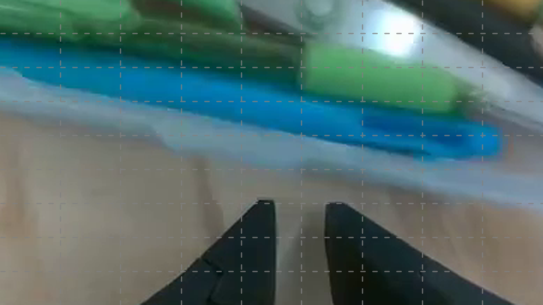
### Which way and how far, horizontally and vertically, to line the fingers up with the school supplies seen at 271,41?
0.8 centimeters to the left, 4.2 centimeters up

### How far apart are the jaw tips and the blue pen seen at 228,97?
around 3.5 centimeters

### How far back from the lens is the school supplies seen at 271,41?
around 9.7 centimeters

